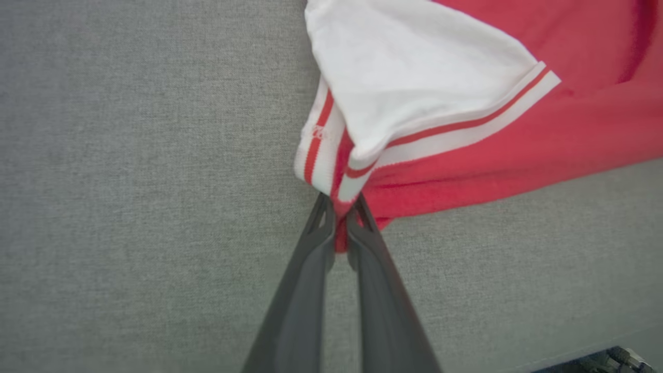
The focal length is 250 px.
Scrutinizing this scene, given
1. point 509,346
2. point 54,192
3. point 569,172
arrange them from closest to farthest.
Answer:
point 54,192 < point 509,346 < point 569,172

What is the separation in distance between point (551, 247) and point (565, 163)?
5.3cm

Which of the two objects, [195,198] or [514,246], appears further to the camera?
[514,246]

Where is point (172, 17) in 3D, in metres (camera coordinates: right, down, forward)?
(-0.091, -0.093, 0.141)

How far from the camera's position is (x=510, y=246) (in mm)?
143

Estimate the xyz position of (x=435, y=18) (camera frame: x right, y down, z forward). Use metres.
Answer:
(0.065, -0.098, 0.152)

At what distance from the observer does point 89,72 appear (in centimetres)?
12.8

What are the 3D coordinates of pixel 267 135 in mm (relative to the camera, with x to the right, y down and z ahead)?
(-33, -23, 133)

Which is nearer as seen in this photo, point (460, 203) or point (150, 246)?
point (150, 246)

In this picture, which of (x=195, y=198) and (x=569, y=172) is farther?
(x=569, y=172)

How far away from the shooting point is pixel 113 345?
10.8 cm

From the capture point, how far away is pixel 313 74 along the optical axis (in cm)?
14.4

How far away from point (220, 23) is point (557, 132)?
21.8 cm

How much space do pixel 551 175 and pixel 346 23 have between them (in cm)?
15.7

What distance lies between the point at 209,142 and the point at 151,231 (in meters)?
0.05

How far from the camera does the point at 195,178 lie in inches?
4.89

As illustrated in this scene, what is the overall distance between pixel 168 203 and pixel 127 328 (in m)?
0.06

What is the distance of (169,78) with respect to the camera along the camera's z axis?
13.2 cm

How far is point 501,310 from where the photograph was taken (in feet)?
0.45

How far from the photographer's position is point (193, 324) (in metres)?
0.11

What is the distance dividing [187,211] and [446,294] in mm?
139

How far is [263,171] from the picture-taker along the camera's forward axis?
0.13m

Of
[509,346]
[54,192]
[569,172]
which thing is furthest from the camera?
[569,172]
